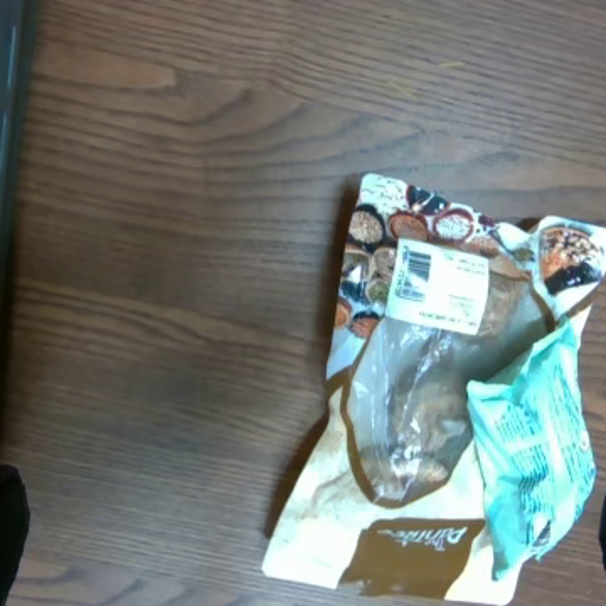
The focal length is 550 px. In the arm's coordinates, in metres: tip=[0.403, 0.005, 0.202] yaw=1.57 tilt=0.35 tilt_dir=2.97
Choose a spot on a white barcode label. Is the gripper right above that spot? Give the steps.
White barcode label: pixel (436, 297)
Where the gripper would land: (283, 324)
Offset right in the picture: about 0.076 m
Offset up in the picture: about 0.018 m
Picture right, in the arm's axes = (cos(yaw), sin(yaw)) = (cos(1.57), sin(1.57)) = (0.001, 1.000)
Picture up, in the arm's axes = (-sin(yaw), cos(yaw)) = (-1.000, 0.001)
Move = offset right * picture right + offset up * picture up = 0.076 * (0.001, 1.000) + 0.018 * (-1.000, 0.001) = (-0.018, 0.076) m
Goal = tip + move = (0.403, 0.005) + (-0.018, 0.076) = (0.385, 0.081) m
Length of the move = sqrt((-0.018)^2 + 0.076^2) = 0.078 m
Lined up (within 0.02 m)? 0.078 >= 0.02, so no
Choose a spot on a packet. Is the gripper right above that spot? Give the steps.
Packet: pixel (441, 494)
Where the gripper would land: (283, 324)
Offset right in the picture: about 0.085 m
Offset up in the picture: about -0.089 m
Picture right, in the arm's axes = (cos(yaw), sin(yaw)) = (cos(1.57), sin(1.57)) = (0.001, 1.000)
Picture up, in the arm's axes = (-sin(yaw), cos(yaw)) = (-1.000, 0.001)
Move = offset right * picture right + offset up * picture up = 0.085 * (0.001, 1.000) + (-0.089) * (-1.000, 0.001) = (0.089, 0.085) m
Goal = tip + move = (0.403, 0.005) + (0.089, 0.085) = (0.492, 0.090) m
Length of the move = sqrt(0.089^2 + 0.085^2) = 0.123 m
Lined up (within 0.02 m)? 0.123 >= 0.02, so no
